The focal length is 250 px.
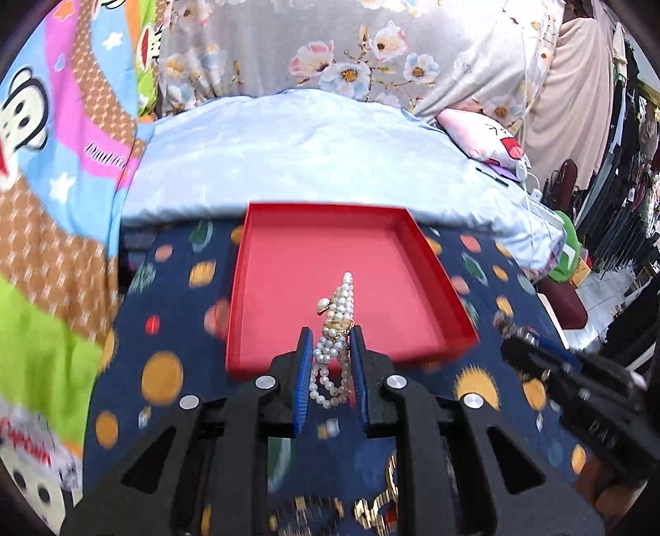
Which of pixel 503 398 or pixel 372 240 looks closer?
pixel 503 398

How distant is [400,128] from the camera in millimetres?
869

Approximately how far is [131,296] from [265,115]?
738 mm

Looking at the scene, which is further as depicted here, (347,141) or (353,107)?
(353,107)

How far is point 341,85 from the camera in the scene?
89.6 cm

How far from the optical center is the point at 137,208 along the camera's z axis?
0.319m

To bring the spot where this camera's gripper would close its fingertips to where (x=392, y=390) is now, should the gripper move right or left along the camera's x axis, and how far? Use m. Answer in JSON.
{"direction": "right", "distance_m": 0.021}

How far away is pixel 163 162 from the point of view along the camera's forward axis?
419mm

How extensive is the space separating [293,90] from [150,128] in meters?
0.632

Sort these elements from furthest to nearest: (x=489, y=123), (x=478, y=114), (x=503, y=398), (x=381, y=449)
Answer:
(x=478, y=114), (x=489, y=123), (x=503, y=398), (x=381, y=449)

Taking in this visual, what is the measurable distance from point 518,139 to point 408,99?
615 millimetres

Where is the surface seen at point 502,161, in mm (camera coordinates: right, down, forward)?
(726, -451, 820)

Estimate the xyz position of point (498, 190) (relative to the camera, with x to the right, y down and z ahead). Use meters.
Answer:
(0.528, -0.242, 0.640)

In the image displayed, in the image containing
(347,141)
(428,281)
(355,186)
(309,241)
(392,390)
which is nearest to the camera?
(392,390)

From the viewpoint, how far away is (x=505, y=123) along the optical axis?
0.902m

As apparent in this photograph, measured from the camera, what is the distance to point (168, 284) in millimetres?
280

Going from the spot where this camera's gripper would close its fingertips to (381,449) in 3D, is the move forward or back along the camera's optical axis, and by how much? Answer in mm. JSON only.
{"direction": "forward", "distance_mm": 55}

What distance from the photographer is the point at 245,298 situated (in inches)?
11.13

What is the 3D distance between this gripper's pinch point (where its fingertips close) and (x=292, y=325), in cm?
14.6

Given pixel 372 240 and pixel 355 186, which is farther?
pixel 355 186

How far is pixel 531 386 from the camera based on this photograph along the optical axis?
234mm

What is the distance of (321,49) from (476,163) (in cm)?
75.9

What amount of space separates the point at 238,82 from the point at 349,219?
92.0 cm

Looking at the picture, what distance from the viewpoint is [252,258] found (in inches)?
12.90

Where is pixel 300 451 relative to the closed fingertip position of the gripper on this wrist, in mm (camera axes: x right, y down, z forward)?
(-25, 124, 47)

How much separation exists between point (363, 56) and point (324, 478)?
1226 mm

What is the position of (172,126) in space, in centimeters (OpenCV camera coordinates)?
(-49.9, -44.8, 59.5)
